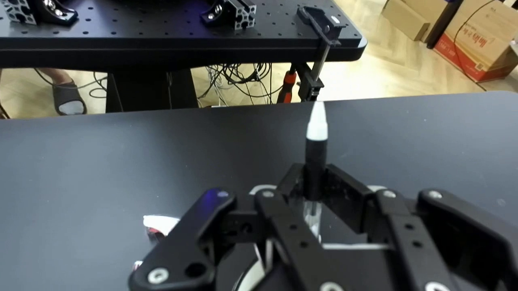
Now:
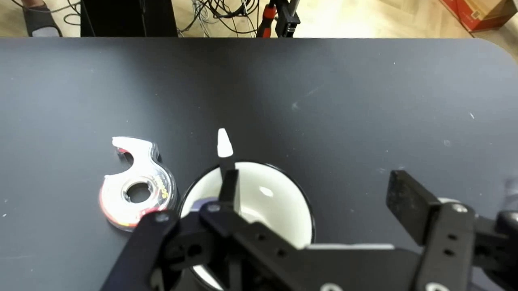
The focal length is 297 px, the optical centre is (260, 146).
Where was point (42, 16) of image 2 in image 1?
[69, 92]
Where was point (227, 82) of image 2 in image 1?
[257, 149]
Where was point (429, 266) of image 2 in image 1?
on the gripper
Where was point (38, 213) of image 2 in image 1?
out of view
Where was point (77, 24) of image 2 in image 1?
[102, 97]
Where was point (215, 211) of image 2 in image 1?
on the gripper
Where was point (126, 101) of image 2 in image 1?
[156, 175]
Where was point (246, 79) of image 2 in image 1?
[276, 145]
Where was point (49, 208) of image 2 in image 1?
out of view
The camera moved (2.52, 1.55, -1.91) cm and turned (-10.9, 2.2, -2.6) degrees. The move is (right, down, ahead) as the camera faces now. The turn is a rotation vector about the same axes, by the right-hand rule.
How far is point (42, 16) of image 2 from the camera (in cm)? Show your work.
Same point in image 1: (69, 92)
Lens distortion: small
With the camera's turn undone = (69, 92) rotated by (10.9, -2.2, 2.6) degrees = (45, 18)
Disparity in x = 45 − 42 = 3 px, too small to triangulate
Depth ≈ 126.4 cm
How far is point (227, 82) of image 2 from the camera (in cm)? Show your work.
Same point in image 1: (257, 149)
Lens distortion: small
With the camera's turn undone = (257, 149) rotated by (10.9, -2.2, 2.6) degrees = (247, 91)
Disparity in x = 247 − 227 = 20 px
Pixels from centre = 247 − 260 = -13 px
Depth = (focal length × move right − pixels from centre × move ahead) / disparity = (297 × 2.52 − (-13) × (-1.91)) / 20 = (748.44 − 24.83) / 20 = 723.61 / 20 = 36.2 cm
